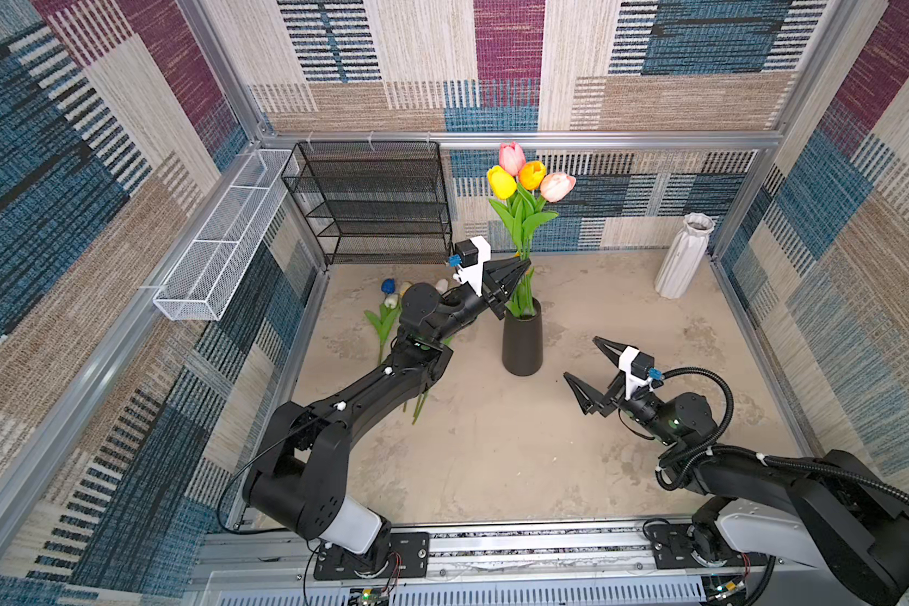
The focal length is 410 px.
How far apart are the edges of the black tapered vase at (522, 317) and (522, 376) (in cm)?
17.0
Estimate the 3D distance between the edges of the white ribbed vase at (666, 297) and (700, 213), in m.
0.24
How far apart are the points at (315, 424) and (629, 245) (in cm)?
105.0
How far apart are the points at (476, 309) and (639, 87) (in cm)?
63.4
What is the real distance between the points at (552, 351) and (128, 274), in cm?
81.4
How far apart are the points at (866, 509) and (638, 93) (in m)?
0.83
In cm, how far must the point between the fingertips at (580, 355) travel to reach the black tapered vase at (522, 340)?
18.8
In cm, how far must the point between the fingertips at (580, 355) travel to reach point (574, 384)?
5.6
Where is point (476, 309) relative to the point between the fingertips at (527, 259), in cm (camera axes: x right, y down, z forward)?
-8.5, 8.4, -3.0
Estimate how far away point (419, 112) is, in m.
0.94
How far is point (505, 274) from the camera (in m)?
0.67
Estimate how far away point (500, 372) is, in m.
1.00
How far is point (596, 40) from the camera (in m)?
0.82
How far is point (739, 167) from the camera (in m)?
1.08
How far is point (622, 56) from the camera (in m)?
0.85
